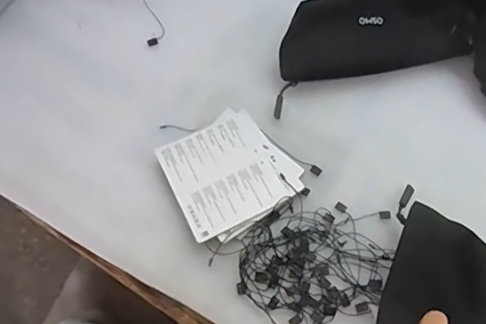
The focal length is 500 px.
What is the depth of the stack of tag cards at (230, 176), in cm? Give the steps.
Edges: (191, 232), (303, 168)
True span ~ 11.9 cm
Span in pixels = sqrt((303 - 191)**2 + (232 - 168)**2) = 129 px
Depth = focal length * true span / span in pixels = 500 * 11.9 / 129 = 46.1 cm
